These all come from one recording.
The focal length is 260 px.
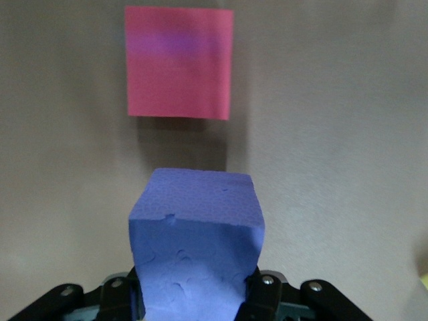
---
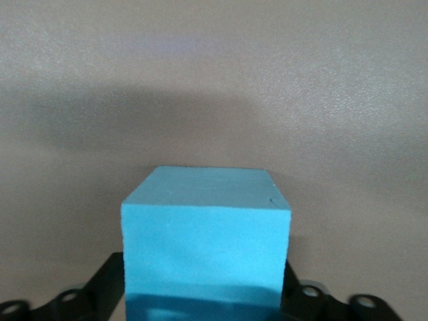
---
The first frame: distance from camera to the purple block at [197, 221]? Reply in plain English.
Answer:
Its depth is about 4.3 inches.
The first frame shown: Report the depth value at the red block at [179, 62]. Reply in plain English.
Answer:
Depth: 5.6 inches.
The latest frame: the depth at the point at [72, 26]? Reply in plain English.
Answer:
Estimated at 5.3 inches.
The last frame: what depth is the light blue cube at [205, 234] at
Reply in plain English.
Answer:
About 3.7 inches.
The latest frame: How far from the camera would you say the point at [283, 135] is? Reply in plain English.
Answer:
Somewhere near 5.6 inches.
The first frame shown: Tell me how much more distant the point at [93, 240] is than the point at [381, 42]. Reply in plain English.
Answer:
Around 1.9 inches, I think.
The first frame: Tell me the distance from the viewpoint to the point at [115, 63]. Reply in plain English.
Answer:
It's 8.1 inches away.
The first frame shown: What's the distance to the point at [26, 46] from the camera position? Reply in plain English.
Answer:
Approximately 8.2 inches.
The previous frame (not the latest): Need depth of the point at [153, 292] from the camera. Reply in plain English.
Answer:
The depth is 4.7 inches.
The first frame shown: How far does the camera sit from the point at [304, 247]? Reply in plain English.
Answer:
Roughly 8.9 inches.
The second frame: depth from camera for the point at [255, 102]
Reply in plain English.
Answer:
About 5.5 inches from the camera.
